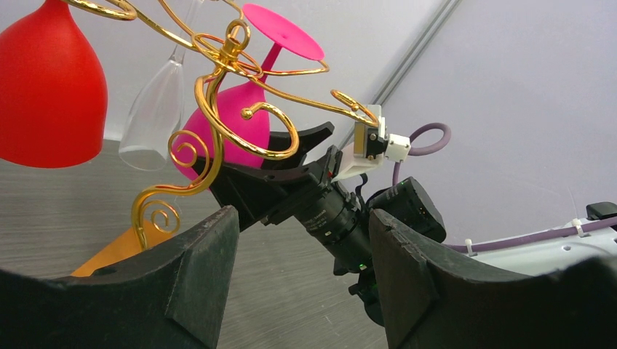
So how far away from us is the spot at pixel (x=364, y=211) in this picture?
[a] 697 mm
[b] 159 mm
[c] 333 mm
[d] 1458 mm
c
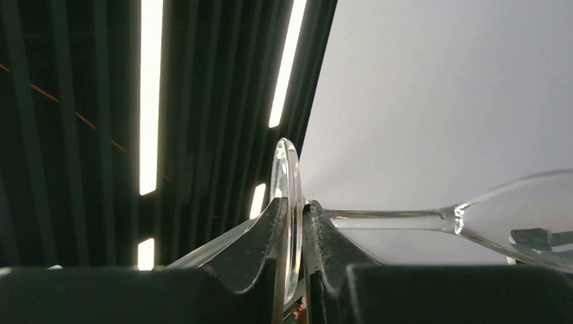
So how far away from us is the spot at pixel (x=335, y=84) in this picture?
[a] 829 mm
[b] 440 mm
a
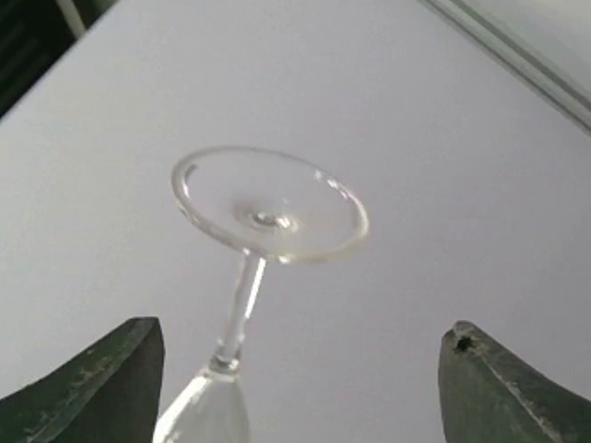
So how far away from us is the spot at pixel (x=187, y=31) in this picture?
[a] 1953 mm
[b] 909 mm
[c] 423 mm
b
